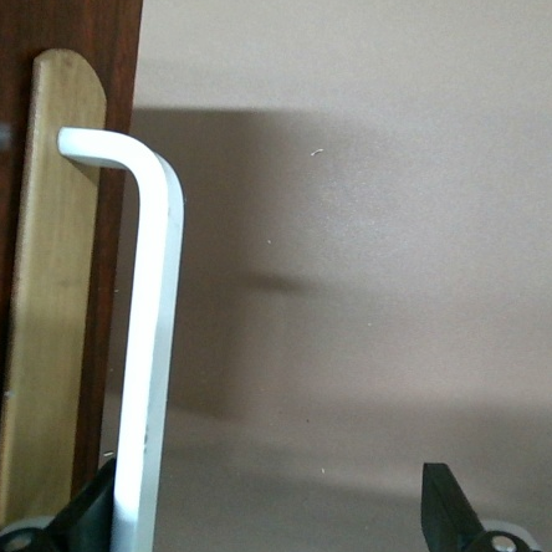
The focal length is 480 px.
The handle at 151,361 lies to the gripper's left.
